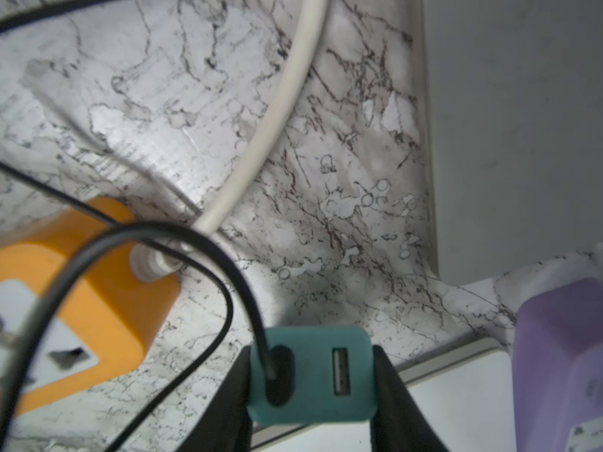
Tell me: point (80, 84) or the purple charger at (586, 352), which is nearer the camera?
point (80, 84)
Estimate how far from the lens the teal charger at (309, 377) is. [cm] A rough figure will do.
8 cm
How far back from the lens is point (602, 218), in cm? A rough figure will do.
11 cm
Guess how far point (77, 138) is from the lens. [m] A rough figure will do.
0.09 m
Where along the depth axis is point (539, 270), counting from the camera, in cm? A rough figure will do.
13 cm
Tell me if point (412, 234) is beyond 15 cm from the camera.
no
